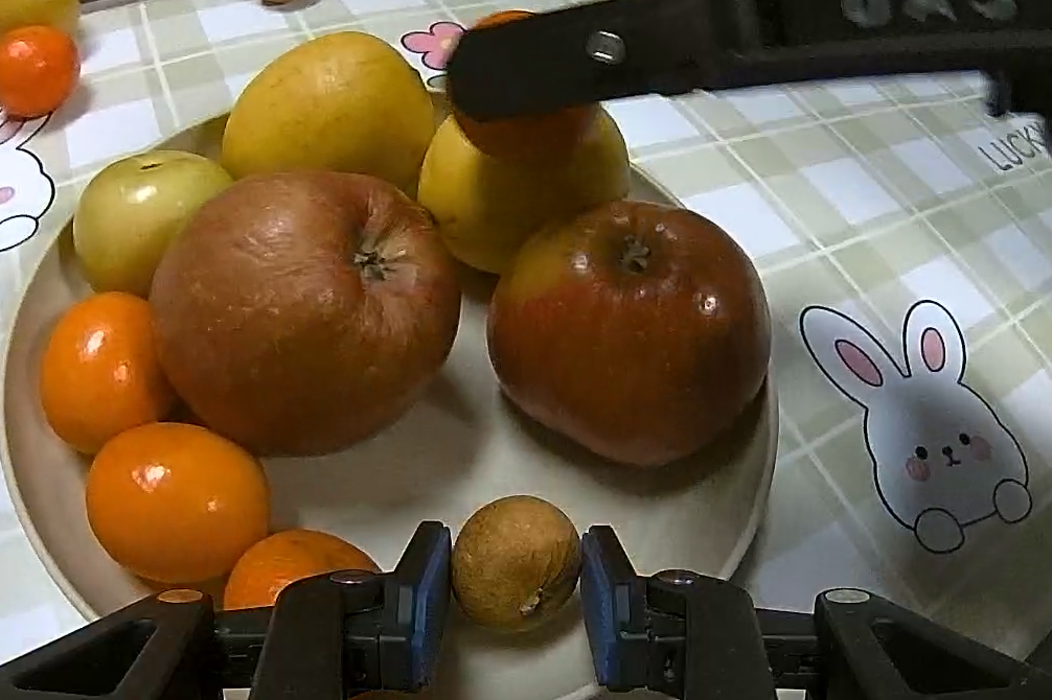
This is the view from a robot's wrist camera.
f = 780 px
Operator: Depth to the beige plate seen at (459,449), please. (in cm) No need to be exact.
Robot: 19 centimeters from the camera.
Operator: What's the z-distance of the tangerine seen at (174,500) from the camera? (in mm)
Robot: I'd estimate 139 millimeters.
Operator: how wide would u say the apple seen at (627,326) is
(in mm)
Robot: Around 61 millimeters, I'd say.
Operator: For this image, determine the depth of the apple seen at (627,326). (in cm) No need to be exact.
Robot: The camera is 16 centimeters from the apple seen at (627,326).
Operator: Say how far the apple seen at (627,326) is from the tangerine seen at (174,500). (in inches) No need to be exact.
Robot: Roughly 4 inches.
